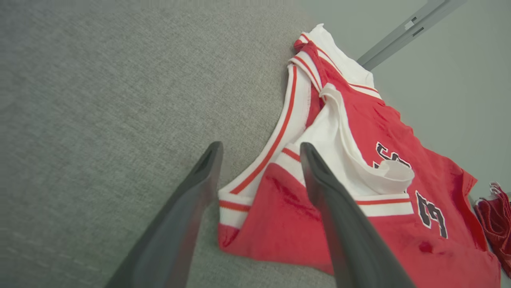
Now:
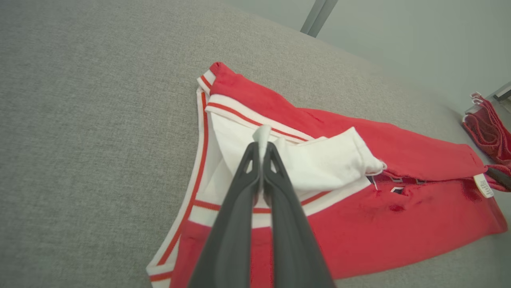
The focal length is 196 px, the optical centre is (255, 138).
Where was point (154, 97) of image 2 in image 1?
[252, 51]
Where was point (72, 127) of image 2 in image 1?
[182, 39]
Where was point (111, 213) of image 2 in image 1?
[196, 128]
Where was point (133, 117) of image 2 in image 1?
[233, 58]
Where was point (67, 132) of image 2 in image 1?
[177, 41]
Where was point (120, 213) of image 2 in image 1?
[204, 133]
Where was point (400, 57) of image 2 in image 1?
[427, 128]
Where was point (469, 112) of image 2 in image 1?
[484, 198]
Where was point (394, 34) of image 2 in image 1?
[431, 105]
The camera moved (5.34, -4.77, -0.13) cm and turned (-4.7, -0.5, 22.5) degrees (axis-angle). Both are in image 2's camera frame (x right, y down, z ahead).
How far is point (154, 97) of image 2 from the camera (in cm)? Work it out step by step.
In image 1: (252, 51)
Lens distortion: small
Corrected for the turn = (252, 51) rotated by (4.7, 0.5, -22.5) degrees = (216, 39)
Disparity in x = 216 - 154 = 62 px
Pixels from centre = 216 - 255 = -39 px
Depth = (focal length * move right - pixels from centre * move ahead) / disparity = (196 * 5.34 - (-39) * (-0.13)) / 62 = (1046.64 - 5.07) / 62 = 1041.57 / 62 = 16.8 cm
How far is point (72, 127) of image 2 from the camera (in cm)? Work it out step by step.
In image 1: (182, 39)
Lens distortion: too large to triangulate
Depth ≈ 13.2 cm
